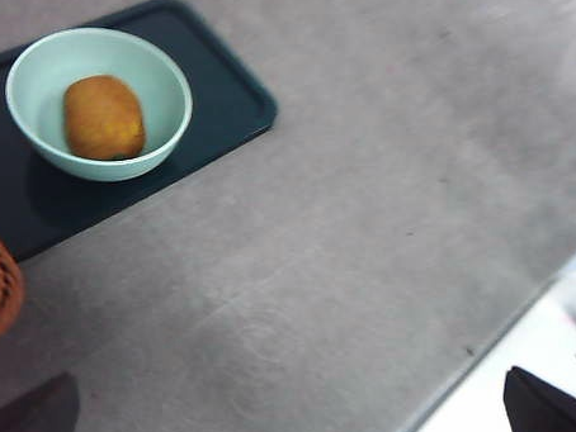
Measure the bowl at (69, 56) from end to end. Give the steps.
Actual span ≈ 12.5 cm
Opposite edges: (24, 52), (172, 150)
Apparent span = √((172 - 24)² + (150 - 52)²) = 178 px
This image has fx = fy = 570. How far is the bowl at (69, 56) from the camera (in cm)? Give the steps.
Distance from the camera = focal length × actual span / apparent span = 570 × 12.5 / 178 = 40.0 cm
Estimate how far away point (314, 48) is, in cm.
56.4
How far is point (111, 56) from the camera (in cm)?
44.0
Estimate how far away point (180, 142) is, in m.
0.469
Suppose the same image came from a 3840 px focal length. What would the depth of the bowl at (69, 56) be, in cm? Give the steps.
Distance from the camera = focal length × actual span / apparent span = 3840 × 12.5 / 178 = 269.7 cm
